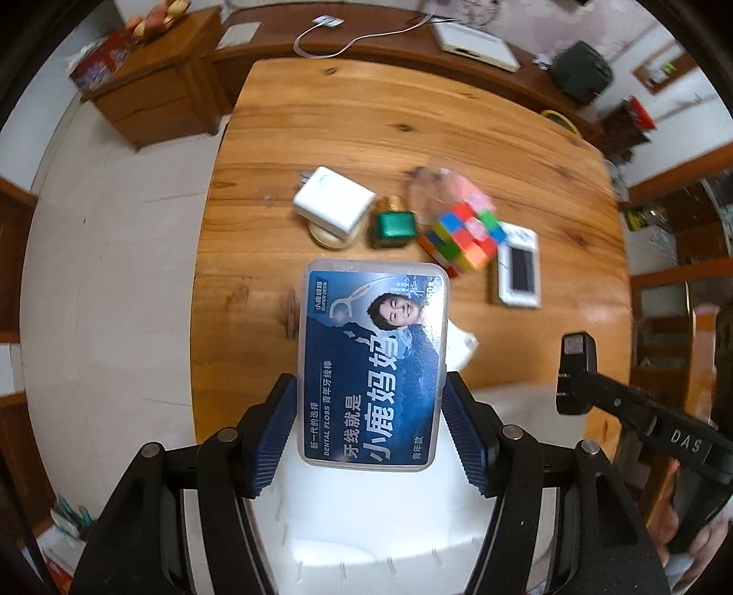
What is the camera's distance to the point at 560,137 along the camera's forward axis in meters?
0.34

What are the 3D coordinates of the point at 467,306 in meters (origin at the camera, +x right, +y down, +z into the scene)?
(0.104, 0.000, 0.281)

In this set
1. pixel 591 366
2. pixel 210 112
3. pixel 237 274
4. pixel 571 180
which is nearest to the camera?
pixel 591 366

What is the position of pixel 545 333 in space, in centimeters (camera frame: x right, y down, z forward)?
(22.0, 3.3, 29.7)

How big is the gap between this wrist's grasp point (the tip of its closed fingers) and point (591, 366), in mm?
145

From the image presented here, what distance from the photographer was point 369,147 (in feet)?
0.90

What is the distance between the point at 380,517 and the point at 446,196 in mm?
364

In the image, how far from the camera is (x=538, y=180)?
31.5 cm

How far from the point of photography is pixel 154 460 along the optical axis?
0.177 feet

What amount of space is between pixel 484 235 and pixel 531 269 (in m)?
0.09

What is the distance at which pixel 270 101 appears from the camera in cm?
26.0

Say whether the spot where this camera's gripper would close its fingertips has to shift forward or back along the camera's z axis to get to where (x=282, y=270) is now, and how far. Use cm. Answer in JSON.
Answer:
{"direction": "forward", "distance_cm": 12.2}

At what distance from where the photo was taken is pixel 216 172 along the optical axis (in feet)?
0.81

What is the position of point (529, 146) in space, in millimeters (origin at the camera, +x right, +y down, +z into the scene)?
(240, -237, 318)

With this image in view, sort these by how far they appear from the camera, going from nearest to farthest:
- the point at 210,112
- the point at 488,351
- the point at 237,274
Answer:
1. the point at 237,274
2. the point at 488,351
3. the point at 210,112

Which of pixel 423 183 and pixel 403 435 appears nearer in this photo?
pixel 403 435

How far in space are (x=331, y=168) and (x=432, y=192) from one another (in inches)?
4.35

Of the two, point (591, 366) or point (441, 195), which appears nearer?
point (591, 366)

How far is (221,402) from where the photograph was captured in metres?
0.23

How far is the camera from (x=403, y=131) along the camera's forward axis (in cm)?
28.4

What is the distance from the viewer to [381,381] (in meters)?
0.10

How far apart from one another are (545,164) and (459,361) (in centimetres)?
32.7

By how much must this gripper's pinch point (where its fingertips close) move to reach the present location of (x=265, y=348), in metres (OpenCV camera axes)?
(-0.094, 0.004, 0.115)

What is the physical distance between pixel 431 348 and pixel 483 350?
0.679ft

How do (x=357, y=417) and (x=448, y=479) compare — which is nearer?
(x=357, y=417)

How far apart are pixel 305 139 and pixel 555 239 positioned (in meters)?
0.34

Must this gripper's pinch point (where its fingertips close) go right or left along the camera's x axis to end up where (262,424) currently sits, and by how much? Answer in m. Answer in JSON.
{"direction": "left", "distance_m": 0.032}
